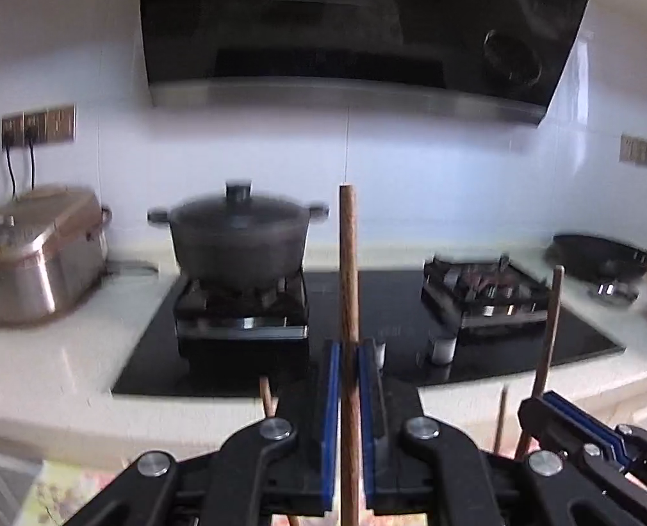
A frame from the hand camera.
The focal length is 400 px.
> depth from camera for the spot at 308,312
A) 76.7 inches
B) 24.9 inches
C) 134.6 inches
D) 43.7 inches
B) 24.9 inches
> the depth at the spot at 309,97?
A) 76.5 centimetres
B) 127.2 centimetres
A) 76.5 centimetres
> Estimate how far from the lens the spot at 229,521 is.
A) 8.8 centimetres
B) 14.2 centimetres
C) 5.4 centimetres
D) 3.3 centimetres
C) 5.4 centimetres
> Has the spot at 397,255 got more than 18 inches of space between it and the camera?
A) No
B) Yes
B) Yes
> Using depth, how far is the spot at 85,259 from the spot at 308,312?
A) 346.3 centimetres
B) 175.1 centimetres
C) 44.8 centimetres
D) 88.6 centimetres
C) 44.8 centimetres
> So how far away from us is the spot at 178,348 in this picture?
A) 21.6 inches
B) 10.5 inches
A) 21.6 inches
